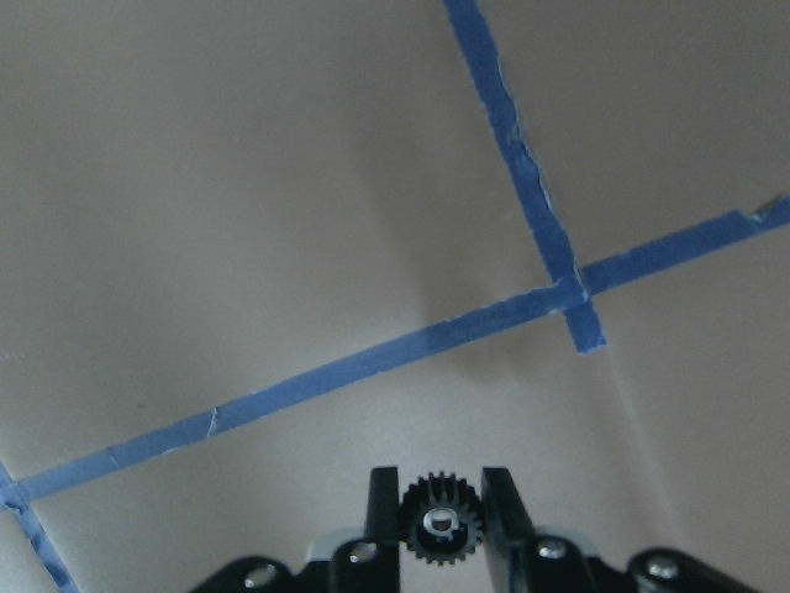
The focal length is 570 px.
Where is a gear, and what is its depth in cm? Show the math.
Pixel: (440, 518)
Endpoints: (437, 478), (445, 561)
Size in the image = sqrt((445 - 437)^2 + (561 - 478)^2) = 83 px
True size ≈ 2.1 cm
Distance = focal length * true size / size in the image = 570 * 2.1 / 83 = 14.4 cm
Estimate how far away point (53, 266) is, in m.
0.213
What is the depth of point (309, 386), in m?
0.208
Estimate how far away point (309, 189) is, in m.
0.192
